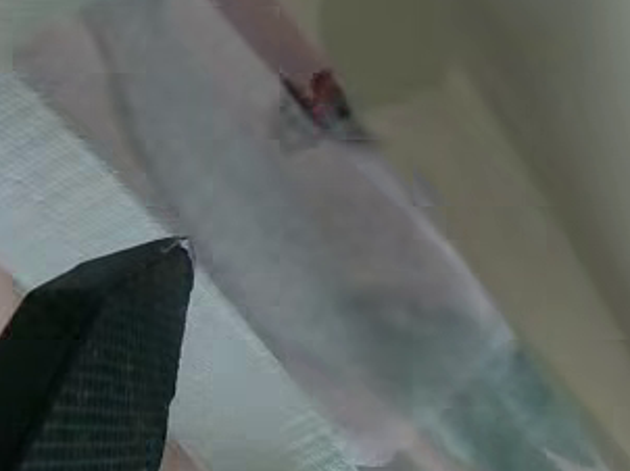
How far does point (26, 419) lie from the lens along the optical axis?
0.07m

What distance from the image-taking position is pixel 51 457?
6.8cm

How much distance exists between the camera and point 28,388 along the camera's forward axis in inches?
2.76

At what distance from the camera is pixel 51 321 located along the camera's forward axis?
78 millimetres

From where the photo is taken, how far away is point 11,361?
2.92 inches

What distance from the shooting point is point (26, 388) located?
0.07 meters

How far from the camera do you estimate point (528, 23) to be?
0.249 feet

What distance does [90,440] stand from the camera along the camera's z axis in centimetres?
7.5
